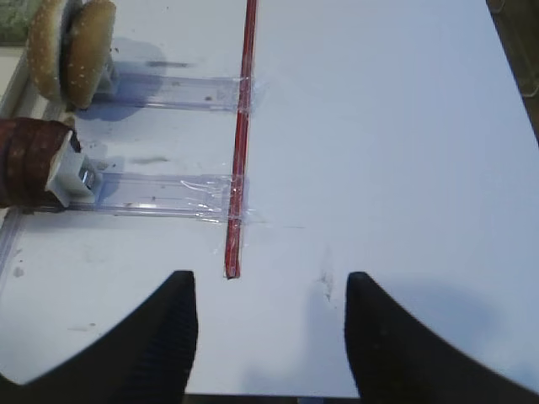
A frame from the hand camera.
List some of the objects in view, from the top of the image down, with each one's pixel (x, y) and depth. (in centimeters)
- green object: [16, 16], 37.7 cm
- clear plastic strip: [134, 90], 38.0 cm
- brown cylindrical object: [7, 126], 28.0 cm
- brown cylindrical object: [26, 129], 28.4 cm
- brown cylindrical object: [49, 139], 28.4 cm
- clear plastic strip: [204, 197], 33.1 cm
- red strip: [233, 236], 31.6 cm

